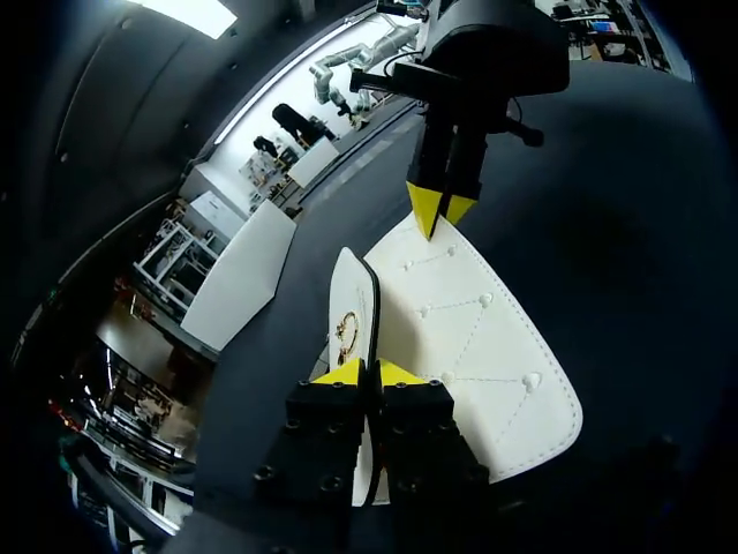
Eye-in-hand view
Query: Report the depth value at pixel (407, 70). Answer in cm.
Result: Roughly 10.9 centimeters from the viewpoint.
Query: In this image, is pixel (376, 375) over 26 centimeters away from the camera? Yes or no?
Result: No
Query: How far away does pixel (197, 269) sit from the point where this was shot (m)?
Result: 3.324 meters or so.
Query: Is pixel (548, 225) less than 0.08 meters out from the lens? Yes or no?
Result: No
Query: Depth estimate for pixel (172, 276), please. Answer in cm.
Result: I'd say 280.4 centimeters.
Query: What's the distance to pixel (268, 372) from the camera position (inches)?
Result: The depth is 13.4 inches.
